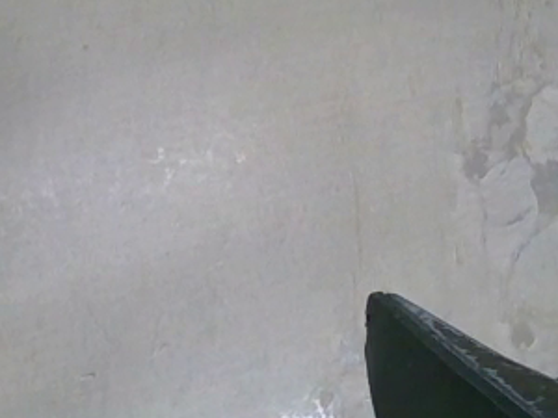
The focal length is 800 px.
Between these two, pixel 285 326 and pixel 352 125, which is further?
pixel 352 125

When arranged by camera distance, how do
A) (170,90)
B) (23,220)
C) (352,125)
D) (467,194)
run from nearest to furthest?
(23,220) → (170,90) → (352,125) → (467,194)

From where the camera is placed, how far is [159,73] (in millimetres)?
319

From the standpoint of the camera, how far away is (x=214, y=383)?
1.031 feet

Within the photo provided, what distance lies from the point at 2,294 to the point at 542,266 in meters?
0.252

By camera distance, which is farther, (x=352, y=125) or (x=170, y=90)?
(x=352, y=125)

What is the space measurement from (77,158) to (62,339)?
68 millimetres

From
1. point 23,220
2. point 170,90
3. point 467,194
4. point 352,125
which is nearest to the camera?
point 23,220

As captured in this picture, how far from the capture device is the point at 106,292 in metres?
0.298

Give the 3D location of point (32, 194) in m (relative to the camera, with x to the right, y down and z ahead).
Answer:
(-0.092, -0.005, 0.289)

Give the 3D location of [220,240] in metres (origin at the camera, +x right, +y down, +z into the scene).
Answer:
(-0.024, 0.012, 0.323)

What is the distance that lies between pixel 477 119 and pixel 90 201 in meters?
0.193

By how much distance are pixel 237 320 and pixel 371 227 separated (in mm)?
76

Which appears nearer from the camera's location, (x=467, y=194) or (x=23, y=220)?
(x=23, y=220)

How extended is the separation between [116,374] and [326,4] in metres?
0.185

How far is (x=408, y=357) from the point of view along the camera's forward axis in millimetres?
127

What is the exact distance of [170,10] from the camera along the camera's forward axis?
1.066 ft

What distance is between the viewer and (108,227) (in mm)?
301

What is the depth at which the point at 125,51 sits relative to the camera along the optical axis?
31.3 centimetres

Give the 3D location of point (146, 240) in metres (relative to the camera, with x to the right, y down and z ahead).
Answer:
(-0.052, 0.012, 0.308)

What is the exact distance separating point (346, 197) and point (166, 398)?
0.379ft

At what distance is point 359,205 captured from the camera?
1.169 feet

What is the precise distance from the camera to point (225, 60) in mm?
334
